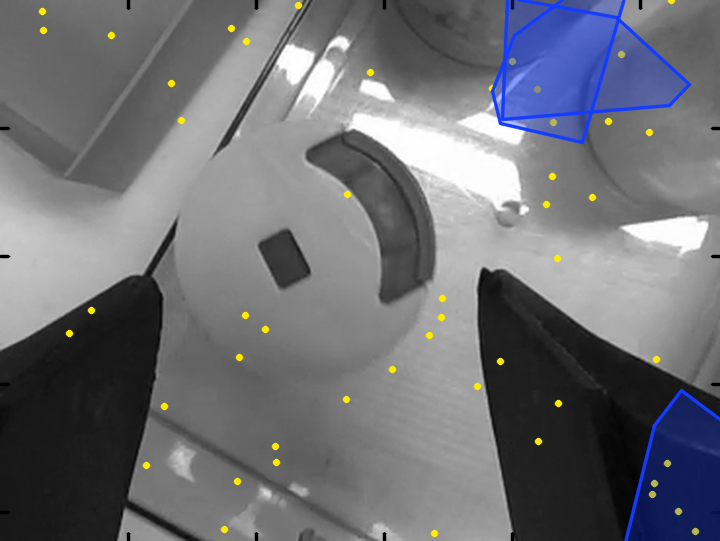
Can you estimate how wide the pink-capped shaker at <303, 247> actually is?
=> approximately 46 millimetres
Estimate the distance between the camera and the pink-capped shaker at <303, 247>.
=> approximately 135 millimetres
